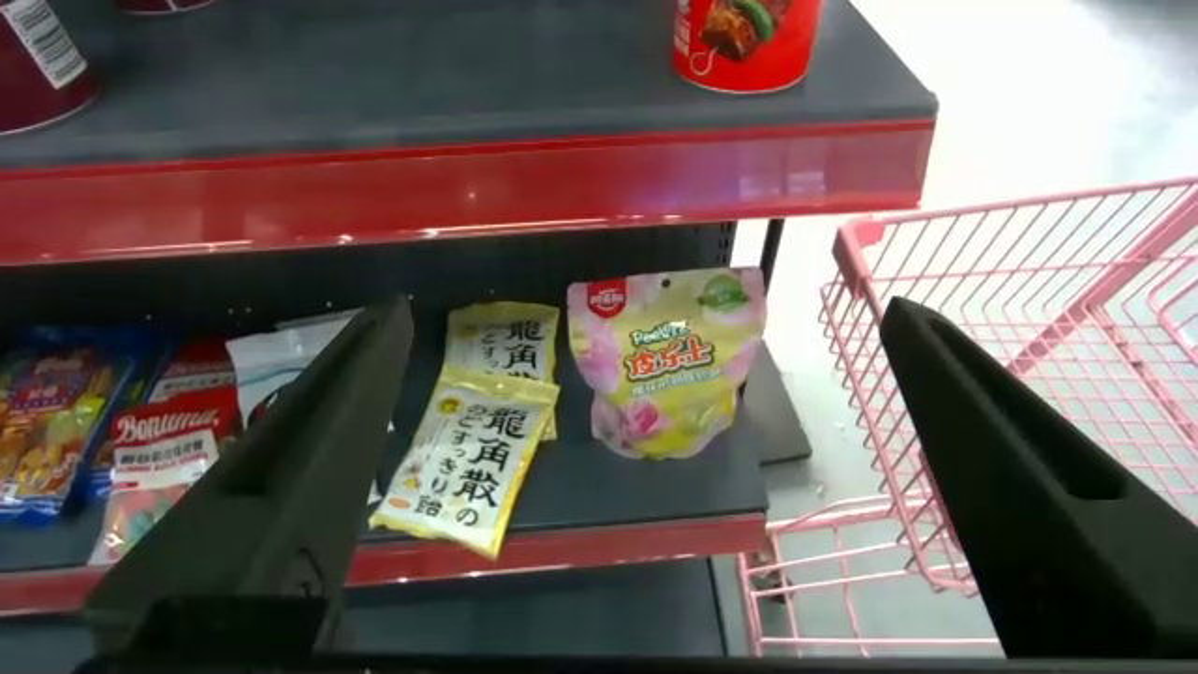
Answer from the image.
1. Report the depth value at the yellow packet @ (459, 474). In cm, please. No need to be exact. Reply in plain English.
The distance from the camera to the yellow packet @ (459, 474) is 59cm.
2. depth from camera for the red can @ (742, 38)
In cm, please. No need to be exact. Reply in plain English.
Measured from the camera, the red can @ (742, 38) is 26cm away.
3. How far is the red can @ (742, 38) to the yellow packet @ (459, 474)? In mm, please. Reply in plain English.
The red can @ (742, 38) and the yellow packet @ (459, 474) are 464mm apart.
